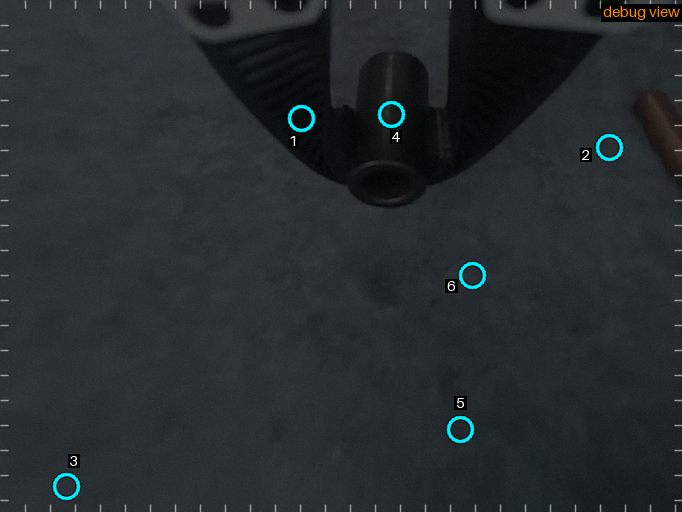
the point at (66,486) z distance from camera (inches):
5
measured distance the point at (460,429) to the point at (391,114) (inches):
3
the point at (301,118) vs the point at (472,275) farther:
point at (472,275)
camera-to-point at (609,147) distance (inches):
6
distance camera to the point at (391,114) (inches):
4
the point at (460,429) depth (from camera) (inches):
5
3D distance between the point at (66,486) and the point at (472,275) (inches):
4
